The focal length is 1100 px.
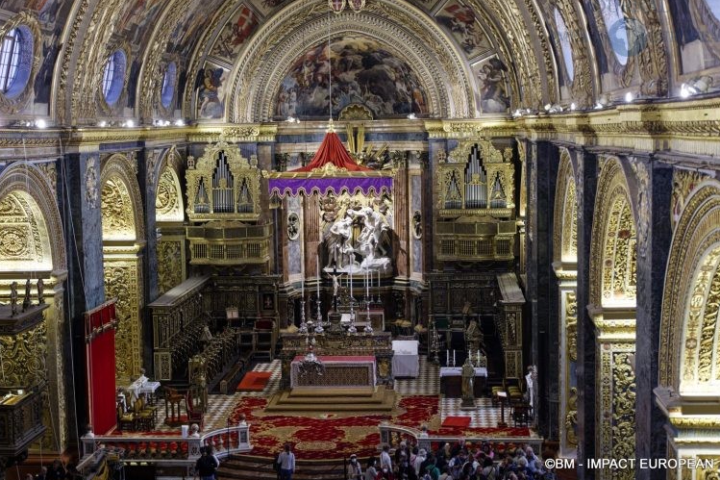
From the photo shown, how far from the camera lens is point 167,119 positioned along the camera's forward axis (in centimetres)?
2880

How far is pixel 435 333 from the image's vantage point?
30.8 meters

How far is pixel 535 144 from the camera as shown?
76.0ft

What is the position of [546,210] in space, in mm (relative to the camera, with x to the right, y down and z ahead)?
(3832, -612, 22511)

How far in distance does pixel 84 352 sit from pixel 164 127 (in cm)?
808

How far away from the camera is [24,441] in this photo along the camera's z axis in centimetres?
1763

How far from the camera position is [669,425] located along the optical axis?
12494mm

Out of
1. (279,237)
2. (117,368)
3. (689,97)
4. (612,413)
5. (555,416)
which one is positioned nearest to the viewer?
(689,97)

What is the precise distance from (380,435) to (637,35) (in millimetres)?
11903

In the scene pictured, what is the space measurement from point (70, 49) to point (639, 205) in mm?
12144

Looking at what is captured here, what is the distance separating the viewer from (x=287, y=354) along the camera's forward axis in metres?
26.9

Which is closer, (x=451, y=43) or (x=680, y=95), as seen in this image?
(x=680, y=95)

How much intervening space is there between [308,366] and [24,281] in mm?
7584

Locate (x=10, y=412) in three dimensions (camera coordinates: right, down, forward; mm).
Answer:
(-5513, 2711, 17272)

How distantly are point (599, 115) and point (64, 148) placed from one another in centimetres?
1109

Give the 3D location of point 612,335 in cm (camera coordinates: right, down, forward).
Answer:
(384, 145, 1665)

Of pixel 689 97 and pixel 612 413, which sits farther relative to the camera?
pixel 612 413

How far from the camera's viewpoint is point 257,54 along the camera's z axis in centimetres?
3060

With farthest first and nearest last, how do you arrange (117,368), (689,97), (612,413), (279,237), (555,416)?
1. (279,237)
2. (117,368)
3. (555,416)
4. (612,413)
5. (689,97)

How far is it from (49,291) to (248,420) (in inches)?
235

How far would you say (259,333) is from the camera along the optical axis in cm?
3177

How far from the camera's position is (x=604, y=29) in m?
16.0

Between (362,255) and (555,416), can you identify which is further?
(362,255)
